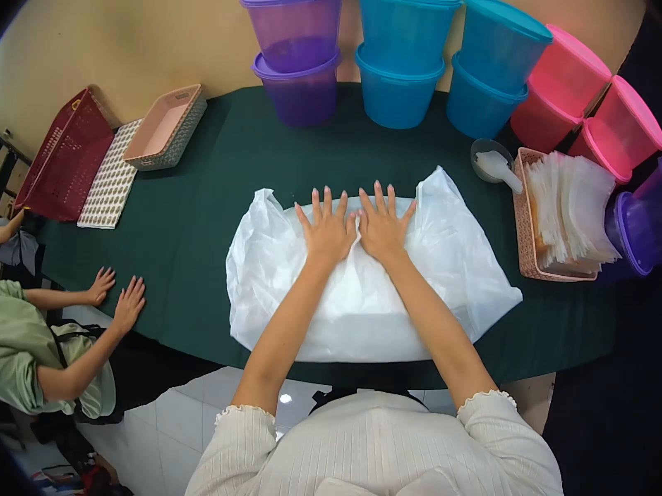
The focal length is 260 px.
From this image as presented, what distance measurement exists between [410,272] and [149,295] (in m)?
0.60

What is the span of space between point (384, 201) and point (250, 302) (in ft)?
0.95

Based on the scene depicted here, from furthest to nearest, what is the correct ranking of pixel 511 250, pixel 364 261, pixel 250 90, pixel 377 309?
pixel 250 90 > pixel 511 250 > pixel 364 261 > pixel 377 309

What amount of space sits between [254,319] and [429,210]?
0.34m

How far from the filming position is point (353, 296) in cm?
35.2

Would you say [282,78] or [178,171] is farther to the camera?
[178,171]

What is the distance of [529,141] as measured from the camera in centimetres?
48.6

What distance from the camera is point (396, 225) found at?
1.401 ft

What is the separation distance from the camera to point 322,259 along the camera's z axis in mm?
377

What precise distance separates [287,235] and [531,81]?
2.326 ft

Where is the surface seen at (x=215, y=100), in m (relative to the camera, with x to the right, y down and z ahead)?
(-0.412, -0.518, 0.721)

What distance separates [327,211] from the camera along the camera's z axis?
0.44 meters

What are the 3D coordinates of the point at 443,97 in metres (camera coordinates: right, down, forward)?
(0.314, -0.417, 0.565)

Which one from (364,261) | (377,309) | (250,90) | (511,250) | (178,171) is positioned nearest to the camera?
(377,309)

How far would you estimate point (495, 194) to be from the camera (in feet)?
1.68

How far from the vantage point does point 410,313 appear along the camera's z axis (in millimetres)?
349

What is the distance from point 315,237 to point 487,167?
1.408ft

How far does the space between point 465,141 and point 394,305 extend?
49.6cm

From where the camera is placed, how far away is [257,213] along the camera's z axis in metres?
0.41

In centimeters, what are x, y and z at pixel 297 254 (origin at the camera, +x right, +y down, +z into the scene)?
(-5.5, 1.0, 41.6)

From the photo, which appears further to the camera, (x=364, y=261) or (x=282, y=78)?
(x=282, y=78)

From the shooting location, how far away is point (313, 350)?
0.34 m

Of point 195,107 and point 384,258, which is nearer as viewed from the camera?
point 384,258
